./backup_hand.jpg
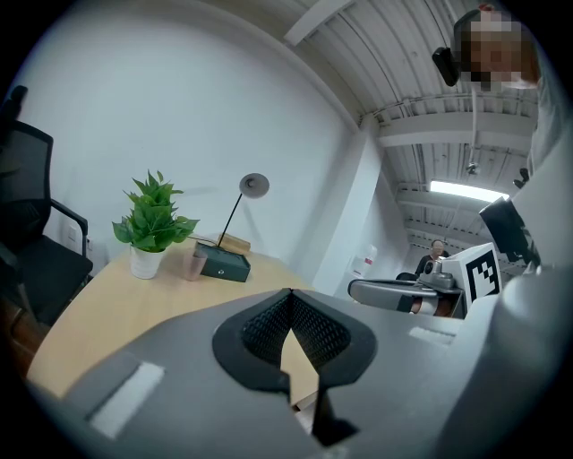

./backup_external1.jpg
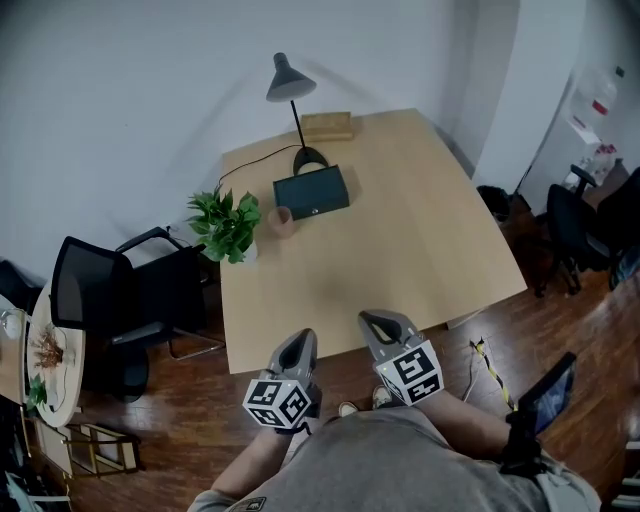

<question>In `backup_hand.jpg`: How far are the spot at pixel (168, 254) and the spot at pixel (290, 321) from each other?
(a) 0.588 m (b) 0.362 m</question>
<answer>(a) 0.588 m</answer>
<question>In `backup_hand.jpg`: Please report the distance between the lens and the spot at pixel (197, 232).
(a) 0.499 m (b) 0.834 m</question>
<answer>(b) 0.834 m</answer>
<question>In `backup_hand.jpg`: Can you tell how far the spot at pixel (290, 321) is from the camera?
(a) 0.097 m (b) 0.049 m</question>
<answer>(a) 0.097 m</answer>
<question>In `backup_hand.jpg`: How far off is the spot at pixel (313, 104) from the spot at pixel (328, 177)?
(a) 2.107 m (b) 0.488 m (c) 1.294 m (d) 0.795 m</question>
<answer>(d) 0.795 m</answer>
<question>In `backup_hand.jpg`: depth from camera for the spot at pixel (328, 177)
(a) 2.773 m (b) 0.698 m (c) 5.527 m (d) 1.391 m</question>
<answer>(d) 1.391 m</answer>
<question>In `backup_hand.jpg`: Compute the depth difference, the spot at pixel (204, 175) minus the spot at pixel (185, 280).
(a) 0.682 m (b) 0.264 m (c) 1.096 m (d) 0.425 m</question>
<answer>(d) 0.425 m</answer>
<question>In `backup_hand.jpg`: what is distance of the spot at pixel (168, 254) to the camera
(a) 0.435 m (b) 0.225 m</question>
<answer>(a) 0.435 m</answer>
